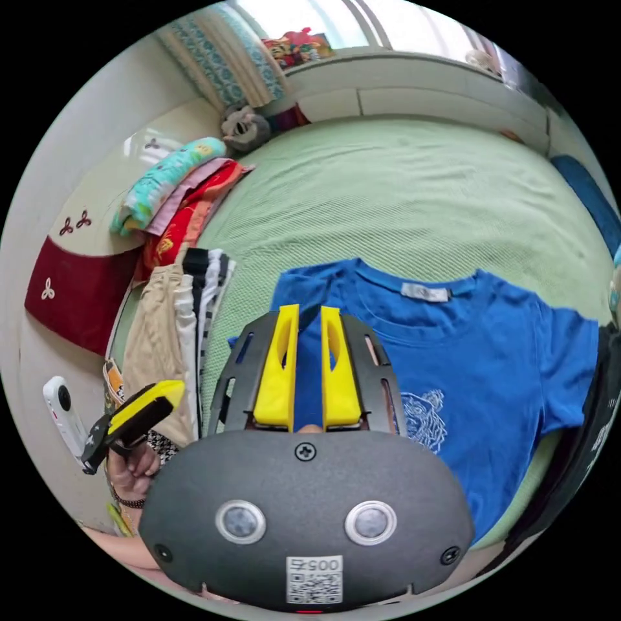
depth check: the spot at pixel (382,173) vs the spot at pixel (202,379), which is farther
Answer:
Of the spot at pixel (382,173) and the spot at pixel (202,379), the one sitting further away is the spot at pixel (382,173).
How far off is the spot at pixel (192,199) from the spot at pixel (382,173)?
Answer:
A straight line from the spot at pixel (382,173) to the spot at pixel (192,199) would be 0.653 meters long.
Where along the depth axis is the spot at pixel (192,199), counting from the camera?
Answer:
The camera sees the spot at pixel (192,199) at a depth of 0.509 meters.
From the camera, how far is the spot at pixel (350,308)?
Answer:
The range from the camera to the spot at pixel (350,308) is 0.245 meters.
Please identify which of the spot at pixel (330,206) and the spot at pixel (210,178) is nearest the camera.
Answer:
The spot at pixel (330,206) and the spot at pixel (210,178) differ in depth, and the closer of them is the spot at pixel (330,206).
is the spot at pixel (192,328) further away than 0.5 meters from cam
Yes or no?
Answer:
no
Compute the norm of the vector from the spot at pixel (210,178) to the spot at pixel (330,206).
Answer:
The spot at pixel (330,206) lies at a distance from the spot at pixel (210,178) of about 0.624 meters.
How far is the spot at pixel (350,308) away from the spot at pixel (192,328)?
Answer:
The distance from the spot at pixel (350,308) to the spot at pixel (192,328) is 0.257 meters.
